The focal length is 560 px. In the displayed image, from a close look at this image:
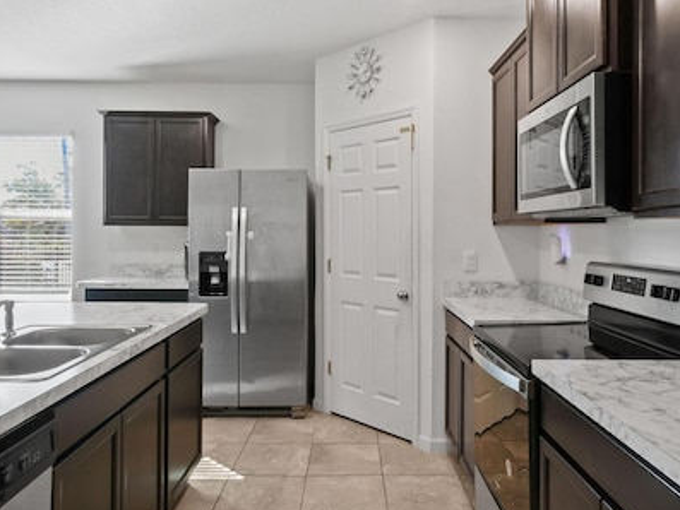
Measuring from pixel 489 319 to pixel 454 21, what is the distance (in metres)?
1.91

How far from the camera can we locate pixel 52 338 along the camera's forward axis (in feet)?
7.67

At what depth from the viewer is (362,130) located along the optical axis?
3766 mm

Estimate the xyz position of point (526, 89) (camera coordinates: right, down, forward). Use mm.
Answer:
(853, -755, 2439)

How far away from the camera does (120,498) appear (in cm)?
196

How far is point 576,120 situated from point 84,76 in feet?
14.7

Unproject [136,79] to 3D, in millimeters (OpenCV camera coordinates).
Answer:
(-1702, -1498, 5036)

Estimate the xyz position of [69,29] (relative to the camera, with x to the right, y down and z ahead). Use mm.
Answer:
(-1734, -1471, 3916)

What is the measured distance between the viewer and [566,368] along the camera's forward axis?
1.51m

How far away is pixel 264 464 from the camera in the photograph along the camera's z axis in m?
3.24

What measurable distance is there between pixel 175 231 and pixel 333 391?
2048 mm

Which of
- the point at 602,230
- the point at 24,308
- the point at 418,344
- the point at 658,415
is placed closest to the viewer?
the point at 658,415

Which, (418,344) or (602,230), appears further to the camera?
(418,344)

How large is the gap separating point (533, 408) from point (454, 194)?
6.16 feet

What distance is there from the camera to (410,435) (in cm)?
343

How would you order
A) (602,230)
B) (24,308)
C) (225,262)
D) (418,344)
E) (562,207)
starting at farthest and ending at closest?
(225,262) → (418,344) → (24,308) → (602,230) → (562,207)

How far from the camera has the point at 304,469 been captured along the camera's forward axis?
313cm

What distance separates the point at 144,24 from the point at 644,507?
12.6 ft

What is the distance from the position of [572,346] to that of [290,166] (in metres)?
3.55

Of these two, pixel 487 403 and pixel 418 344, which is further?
pixel 418 344

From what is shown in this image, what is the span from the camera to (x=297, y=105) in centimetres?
501

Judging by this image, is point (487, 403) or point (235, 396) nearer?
point (487, 403)

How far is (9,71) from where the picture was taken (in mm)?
4941
